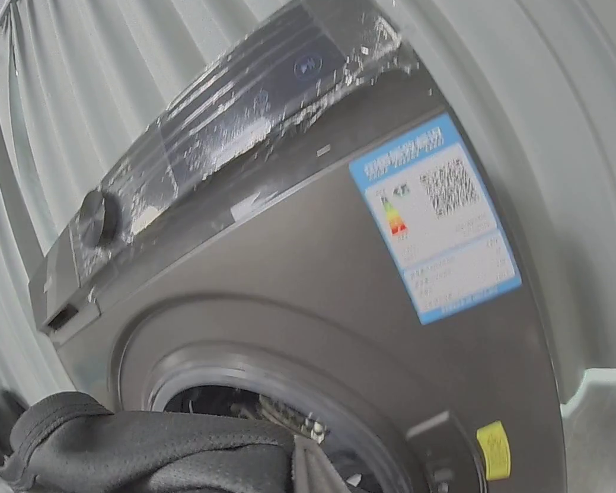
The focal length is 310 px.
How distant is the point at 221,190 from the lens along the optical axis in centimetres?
22.1

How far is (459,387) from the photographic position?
19.2cm

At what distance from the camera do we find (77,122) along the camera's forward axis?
0.98 m

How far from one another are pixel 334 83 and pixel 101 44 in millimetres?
1296

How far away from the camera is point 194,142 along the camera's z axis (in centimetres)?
22.3

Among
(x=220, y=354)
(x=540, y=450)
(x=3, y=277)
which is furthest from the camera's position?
(x=3, y=277)

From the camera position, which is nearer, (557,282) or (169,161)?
(169,161)

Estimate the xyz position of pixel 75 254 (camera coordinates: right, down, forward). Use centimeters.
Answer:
(-27.5, 0.4, 30.6)

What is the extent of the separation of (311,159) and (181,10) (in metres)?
1.05

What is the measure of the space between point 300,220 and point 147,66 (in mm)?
1043

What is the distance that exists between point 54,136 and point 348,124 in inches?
56.78

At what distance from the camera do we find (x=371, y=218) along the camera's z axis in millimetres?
194

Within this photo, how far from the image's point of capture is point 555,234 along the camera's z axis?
0.64 meters

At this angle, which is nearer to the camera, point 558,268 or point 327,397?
point 327,397

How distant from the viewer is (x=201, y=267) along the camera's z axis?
24.3 cm

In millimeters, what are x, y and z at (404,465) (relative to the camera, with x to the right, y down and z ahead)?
(87, 183, 218)

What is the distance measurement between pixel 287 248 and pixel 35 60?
1789 mm

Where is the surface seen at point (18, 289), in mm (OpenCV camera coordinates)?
(-1468, 188, 1151)

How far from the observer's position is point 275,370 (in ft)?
0.81

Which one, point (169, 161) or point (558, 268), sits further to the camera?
point (558, 268)

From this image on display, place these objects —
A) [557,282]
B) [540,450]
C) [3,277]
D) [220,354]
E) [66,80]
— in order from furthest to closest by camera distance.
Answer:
1. [3,277]
2. [66,80]
3. [557,282]
4. [220,354]
5. [540,450]

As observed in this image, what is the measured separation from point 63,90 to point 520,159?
1.62 meters

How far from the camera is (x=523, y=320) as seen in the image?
0.17m
